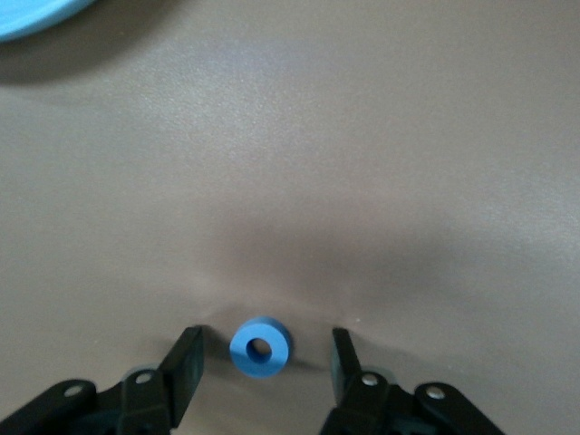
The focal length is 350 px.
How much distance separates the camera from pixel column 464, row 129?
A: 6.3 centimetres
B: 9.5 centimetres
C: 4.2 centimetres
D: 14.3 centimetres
D
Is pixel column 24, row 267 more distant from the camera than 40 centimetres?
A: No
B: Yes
A
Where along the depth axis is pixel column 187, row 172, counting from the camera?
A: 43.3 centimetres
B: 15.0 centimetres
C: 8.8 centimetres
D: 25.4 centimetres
B
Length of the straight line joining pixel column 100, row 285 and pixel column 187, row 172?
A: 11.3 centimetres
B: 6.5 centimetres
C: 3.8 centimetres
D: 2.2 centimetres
B
